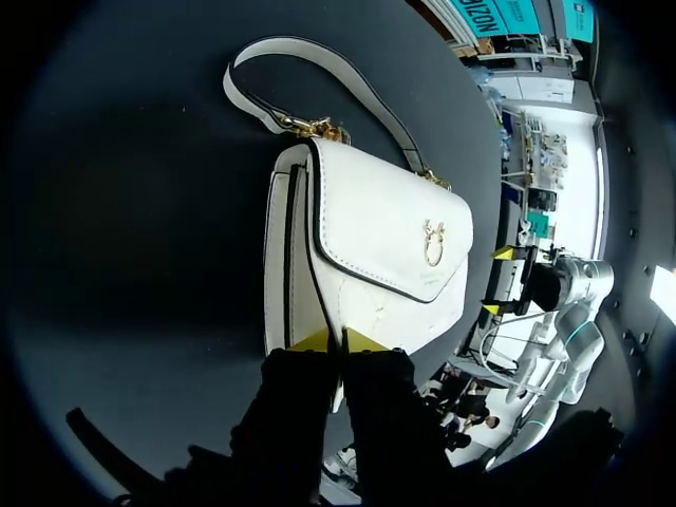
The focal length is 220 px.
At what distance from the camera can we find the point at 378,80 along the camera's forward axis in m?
0.159

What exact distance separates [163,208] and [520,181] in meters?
4.652

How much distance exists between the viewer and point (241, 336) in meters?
0.128

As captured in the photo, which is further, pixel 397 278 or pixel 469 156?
pixel 469 156

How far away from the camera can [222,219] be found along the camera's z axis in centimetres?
10.9

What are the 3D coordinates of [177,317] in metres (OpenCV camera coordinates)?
(-0.090, 0.037, 0.099)

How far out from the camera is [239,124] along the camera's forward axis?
0.102 metres

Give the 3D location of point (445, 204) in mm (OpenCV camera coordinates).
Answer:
(84, -37, 157)

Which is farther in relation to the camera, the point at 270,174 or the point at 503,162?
the point at 503,162

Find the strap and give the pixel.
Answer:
(335, 64)

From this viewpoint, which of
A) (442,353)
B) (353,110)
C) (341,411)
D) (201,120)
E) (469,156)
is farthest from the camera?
(442,353)

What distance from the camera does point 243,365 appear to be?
132 millimetres

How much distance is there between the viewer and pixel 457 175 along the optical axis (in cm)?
29.7

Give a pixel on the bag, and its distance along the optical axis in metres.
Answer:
[380, 255], 0.112 metres

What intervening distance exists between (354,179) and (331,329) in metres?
0.070

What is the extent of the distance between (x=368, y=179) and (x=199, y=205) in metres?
0.089

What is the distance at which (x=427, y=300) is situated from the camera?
148 millimetres

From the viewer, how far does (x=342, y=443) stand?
0.250 metres

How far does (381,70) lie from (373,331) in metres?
0.223
